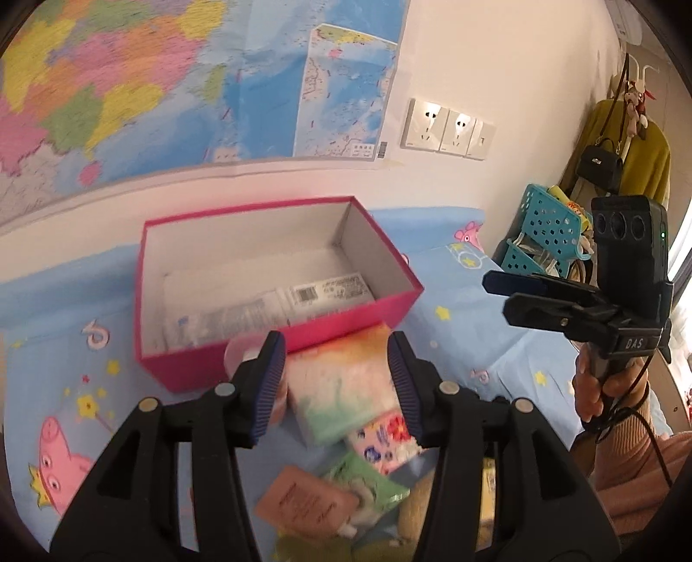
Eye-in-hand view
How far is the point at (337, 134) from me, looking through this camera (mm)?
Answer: 337 mm
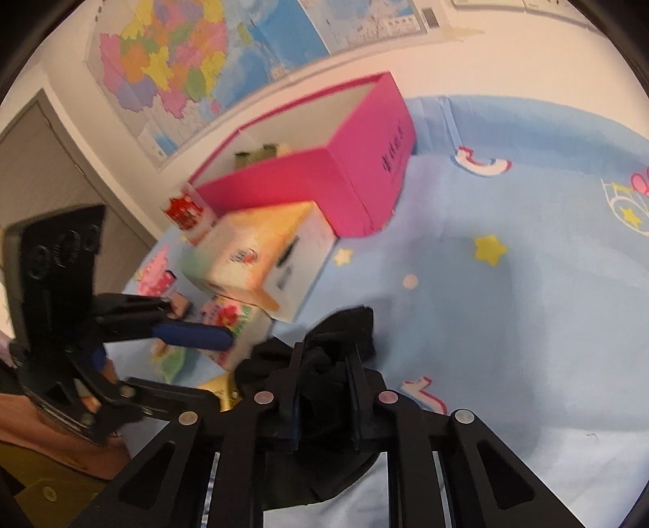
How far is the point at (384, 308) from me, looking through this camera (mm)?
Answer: 164 mm
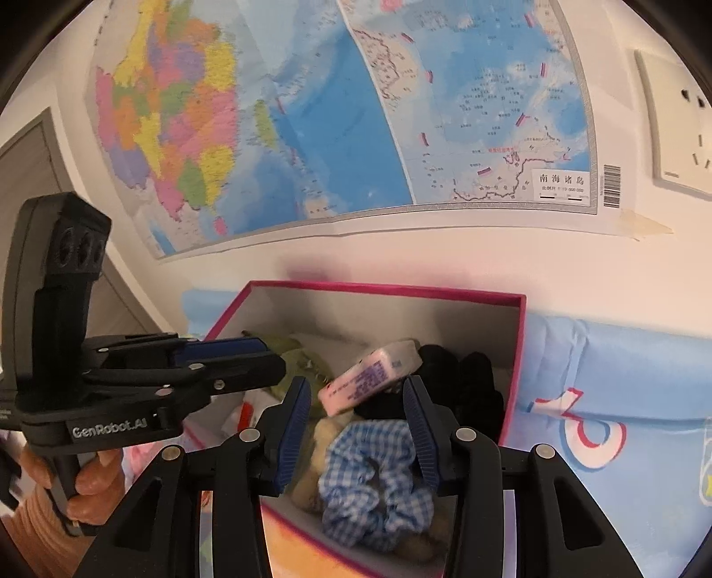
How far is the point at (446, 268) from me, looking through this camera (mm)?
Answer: 217 mm
